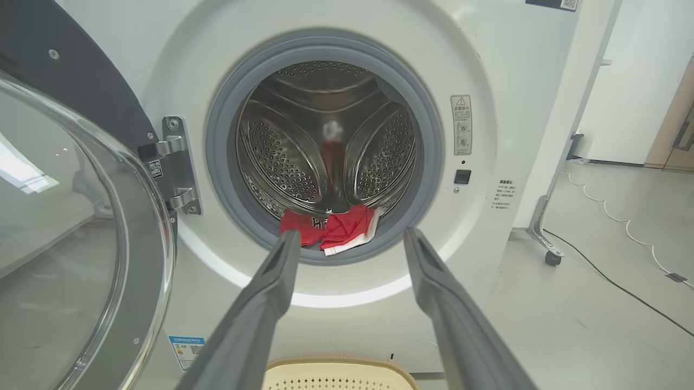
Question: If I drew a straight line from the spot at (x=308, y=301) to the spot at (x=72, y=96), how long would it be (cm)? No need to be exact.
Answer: 39 centimetres.

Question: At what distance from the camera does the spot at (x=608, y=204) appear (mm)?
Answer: 1497 millimetres.

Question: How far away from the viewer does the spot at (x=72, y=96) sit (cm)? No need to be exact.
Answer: 21 centimetres.

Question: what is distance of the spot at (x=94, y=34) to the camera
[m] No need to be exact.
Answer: 0.27 metres.

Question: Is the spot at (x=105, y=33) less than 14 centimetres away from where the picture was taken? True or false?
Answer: False.

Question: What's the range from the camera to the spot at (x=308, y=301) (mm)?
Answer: 460 millimetres.

